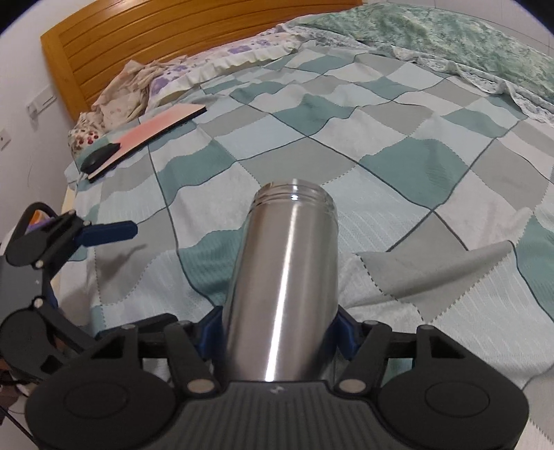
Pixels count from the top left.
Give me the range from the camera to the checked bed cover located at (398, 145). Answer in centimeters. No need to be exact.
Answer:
28
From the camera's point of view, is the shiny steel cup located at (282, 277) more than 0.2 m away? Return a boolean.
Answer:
False
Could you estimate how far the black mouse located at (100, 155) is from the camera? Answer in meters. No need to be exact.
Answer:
0.42
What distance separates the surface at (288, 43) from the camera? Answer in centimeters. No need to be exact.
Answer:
69
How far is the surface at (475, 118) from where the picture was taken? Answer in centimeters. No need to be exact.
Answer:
30
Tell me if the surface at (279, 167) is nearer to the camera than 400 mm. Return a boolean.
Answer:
True
